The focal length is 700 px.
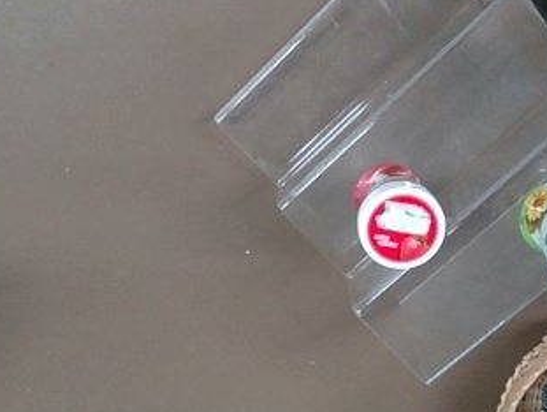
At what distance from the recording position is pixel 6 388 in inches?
26.72

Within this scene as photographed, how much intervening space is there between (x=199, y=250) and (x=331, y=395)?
7.32 inches

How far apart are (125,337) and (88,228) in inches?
4.32

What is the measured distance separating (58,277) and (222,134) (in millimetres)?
202

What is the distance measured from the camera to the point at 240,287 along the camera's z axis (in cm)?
63.4

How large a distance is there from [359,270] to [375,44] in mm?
184

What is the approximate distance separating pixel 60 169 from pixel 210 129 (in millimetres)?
137

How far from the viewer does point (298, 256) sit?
624 mm

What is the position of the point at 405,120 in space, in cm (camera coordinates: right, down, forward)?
(11.1, -7.2, 58.3)

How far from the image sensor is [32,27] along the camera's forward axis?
1.915 feet

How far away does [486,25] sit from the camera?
1.827 feet

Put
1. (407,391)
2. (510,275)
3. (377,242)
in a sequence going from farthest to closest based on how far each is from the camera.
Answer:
1. (407,391)
2. (510,275)
3. (377,242)

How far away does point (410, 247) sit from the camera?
38.8 centimetres

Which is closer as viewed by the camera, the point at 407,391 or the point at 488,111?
the point at 488,111

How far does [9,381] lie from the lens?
2.217 feet

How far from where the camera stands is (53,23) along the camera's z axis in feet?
1.907

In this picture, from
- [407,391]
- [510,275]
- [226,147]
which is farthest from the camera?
[407,391]

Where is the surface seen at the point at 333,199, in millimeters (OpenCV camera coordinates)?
(50, -5, 580)

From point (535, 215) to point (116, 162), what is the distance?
0.354 m

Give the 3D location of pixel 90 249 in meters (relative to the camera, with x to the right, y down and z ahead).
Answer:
(-0.164, 0.039, 0.633)

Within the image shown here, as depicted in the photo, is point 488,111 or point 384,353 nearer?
point 488,111

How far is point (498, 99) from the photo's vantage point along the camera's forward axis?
58.0 centimetres

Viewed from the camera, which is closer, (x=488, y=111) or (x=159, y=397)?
(x=488, y=111)
